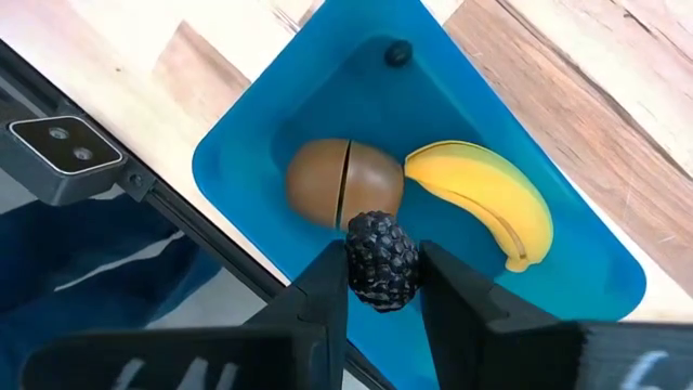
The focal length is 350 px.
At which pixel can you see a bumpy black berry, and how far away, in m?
(381, 260), 0.095 m

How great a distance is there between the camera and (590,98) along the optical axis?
0.19m

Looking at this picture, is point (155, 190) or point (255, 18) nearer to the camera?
point (255, 18)

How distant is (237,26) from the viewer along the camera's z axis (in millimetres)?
208

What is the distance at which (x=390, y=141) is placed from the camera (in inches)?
8.37

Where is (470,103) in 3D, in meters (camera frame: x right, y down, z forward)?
(0.065, -0.051, 0.195)

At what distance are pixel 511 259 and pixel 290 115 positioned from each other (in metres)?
0.15

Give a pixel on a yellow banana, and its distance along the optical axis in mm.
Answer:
[483,206], 186 mm

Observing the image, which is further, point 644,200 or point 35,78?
point 35,78

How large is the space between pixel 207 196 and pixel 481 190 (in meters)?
0.14

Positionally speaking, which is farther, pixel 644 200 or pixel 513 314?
pixel 644 200

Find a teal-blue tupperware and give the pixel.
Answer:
(271,119)

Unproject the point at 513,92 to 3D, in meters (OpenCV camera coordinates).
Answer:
(0.090, -0.058, 0.197)

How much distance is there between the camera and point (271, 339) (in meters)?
0.04

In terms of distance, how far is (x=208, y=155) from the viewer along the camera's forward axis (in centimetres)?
16.6

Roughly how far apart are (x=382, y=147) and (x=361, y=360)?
0.16m

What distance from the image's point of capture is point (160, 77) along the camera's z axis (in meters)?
0.22

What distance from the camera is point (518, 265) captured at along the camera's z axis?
0.639 feet

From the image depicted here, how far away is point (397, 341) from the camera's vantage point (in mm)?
203

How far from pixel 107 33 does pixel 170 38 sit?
0.04m
